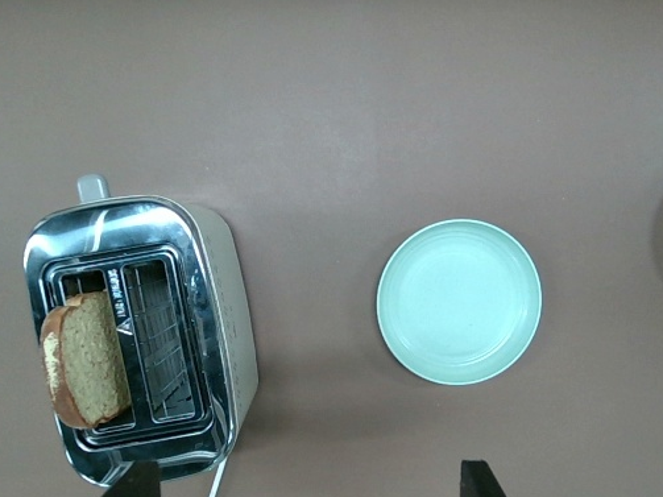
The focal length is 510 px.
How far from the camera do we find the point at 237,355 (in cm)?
49.2

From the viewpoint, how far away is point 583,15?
2.013 feet

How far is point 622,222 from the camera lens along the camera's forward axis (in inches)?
24.51

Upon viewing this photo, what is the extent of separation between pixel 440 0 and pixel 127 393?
547 mm

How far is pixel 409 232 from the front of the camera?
0.618m

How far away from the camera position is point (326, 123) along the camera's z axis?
611 millimetres

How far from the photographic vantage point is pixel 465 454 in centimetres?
62.8

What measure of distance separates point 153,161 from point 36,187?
14.0 centimetres

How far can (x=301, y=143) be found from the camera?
2.006 ft

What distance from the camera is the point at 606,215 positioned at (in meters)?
0.622

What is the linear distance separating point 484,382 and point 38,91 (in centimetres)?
63.3

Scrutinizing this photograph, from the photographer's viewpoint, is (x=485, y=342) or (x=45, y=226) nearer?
(x=45, y=226)

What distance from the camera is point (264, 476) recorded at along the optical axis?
24.52 inches

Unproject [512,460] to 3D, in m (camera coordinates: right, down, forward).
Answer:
(0.231, 0.271, 0.629)

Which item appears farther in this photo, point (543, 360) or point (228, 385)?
point (543, 360)

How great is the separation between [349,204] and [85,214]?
0.965ft

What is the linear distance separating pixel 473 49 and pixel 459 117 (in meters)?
0.082

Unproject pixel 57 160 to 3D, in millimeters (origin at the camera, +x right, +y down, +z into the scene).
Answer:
(-319, -102, 606)

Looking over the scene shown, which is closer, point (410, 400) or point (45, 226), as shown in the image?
point (45, 226)

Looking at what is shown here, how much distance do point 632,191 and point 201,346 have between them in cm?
53.9

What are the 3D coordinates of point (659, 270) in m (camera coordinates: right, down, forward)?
(0.412, 0.028, 0.626)
